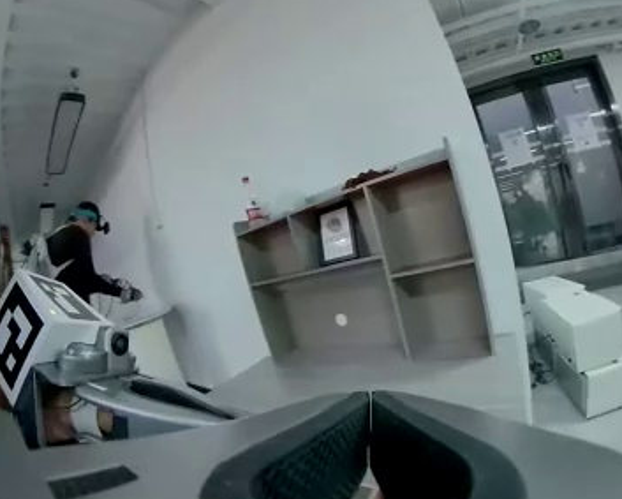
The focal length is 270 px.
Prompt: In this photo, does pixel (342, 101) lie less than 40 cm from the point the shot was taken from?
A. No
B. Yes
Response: A

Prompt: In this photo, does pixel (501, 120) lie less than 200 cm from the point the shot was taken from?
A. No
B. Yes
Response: A

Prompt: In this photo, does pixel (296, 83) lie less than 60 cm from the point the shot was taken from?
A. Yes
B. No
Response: B

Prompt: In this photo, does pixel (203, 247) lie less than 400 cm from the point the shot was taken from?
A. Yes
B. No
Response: A

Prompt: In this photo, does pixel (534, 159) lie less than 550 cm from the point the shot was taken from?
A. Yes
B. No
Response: A

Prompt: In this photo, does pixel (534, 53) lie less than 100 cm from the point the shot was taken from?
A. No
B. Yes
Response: A

